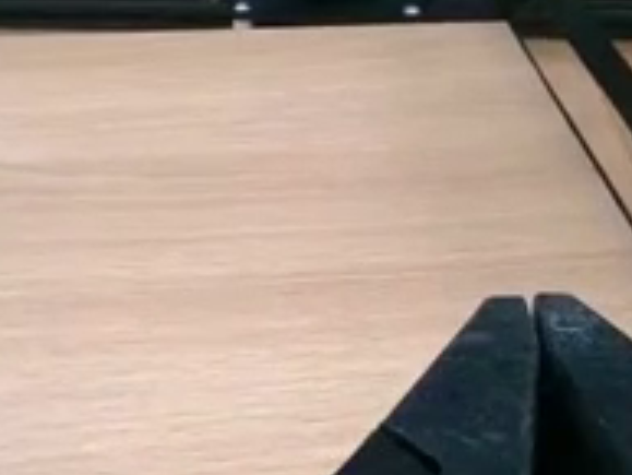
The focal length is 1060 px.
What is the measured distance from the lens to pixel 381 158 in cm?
29.0

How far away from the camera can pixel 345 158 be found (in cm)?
29.0

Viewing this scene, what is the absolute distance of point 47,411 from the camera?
214 mm

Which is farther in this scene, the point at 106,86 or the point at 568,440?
the point at 106,86

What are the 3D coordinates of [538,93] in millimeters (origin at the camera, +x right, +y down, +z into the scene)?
(69, -45, 322)

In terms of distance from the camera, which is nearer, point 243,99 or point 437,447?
point 437,447

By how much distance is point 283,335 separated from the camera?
0.231 m

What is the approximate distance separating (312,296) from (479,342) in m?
0.151

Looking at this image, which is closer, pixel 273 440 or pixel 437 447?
pixel 437 447

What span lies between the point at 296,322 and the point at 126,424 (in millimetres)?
44

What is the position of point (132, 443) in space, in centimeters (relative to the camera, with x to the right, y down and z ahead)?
(-3.4, 3.9, 20.8)

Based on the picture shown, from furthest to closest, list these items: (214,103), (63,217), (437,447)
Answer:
(214,103) > (63,217) > (437,447)

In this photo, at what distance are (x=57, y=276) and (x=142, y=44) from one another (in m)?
0.121

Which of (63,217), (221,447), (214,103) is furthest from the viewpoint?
(214,103)

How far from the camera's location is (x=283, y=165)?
0.287m

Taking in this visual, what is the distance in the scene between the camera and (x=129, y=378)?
0.727ft

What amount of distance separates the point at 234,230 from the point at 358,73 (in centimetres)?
9.0

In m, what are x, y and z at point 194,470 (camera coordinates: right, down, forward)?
(-0.022, 0.043, 0.202)

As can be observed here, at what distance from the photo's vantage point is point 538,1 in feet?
1.054

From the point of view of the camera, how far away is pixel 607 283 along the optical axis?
0.806 ft

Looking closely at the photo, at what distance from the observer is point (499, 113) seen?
1.021 ft

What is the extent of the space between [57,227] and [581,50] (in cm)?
14.7

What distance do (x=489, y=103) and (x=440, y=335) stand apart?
0.107 m
